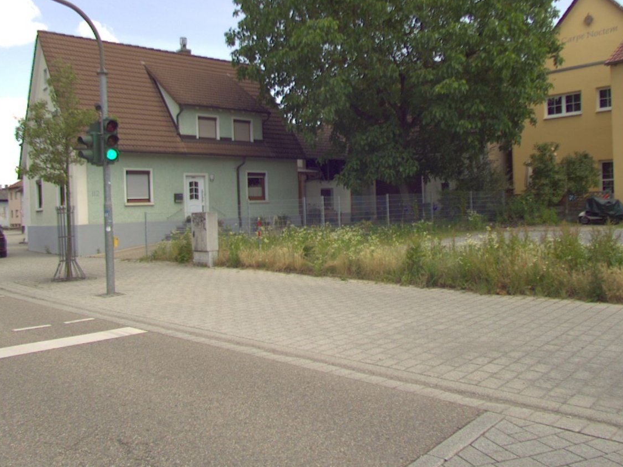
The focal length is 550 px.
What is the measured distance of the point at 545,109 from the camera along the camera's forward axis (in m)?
31.3

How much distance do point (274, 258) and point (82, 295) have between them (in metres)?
5.09

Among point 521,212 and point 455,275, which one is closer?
point 455,275

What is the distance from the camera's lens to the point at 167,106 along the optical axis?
25.0 metres

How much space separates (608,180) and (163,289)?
26200 millimetres

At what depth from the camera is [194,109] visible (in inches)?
970

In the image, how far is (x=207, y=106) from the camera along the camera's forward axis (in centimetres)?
2459

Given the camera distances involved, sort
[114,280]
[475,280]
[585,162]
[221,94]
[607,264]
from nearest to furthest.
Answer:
[607,264], [475,280], [114,280], [585,162], [221,94]

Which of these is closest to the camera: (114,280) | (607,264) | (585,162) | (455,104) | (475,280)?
(607,264)

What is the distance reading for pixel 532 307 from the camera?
841cm

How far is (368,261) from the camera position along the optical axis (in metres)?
12.3

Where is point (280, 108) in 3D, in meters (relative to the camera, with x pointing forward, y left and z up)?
(26.33, 1.50, 5.88)

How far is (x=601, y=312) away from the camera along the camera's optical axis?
800 cm

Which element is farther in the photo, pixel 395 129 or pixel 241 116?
pixel 241 116

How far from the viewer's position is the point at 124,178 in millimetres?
22613

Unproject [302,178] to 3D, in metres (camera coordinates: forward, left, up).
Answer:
(33.68, 0.57, 3.30)

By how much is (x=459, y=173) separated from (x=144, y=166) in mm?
15244

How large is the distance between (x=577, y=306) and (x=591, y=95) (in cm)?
2515

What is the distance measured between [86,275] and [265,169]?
14.3 m

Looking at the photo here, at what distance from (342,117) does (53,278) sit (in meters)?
14.5

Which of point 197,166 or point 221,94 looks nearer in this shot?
point 197,166

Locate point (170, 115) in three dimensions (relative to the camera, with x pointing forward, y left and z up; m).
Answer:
(24.87, 6.50, 5.31)

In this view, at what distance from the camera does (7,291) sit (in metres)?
11.7
